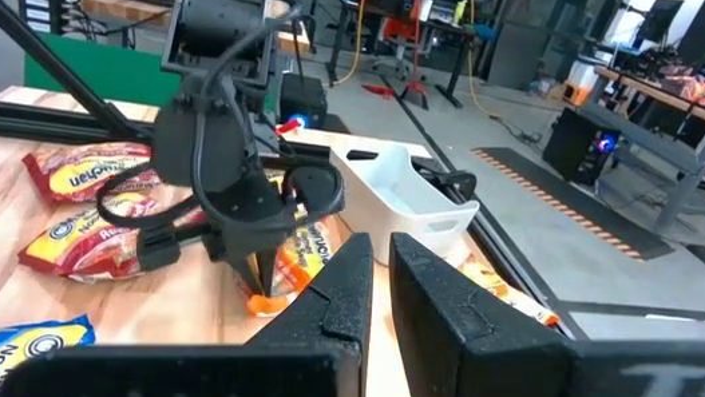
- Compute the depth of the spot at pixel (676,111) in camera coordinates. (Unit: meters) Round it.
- 3.05 meters
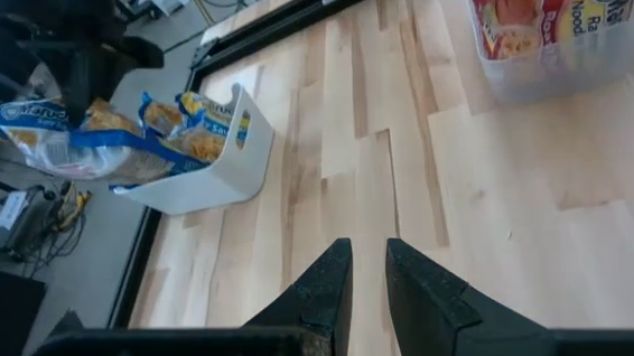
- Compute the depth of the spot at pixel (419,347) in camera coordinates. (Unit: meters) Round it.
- 0.07 meters
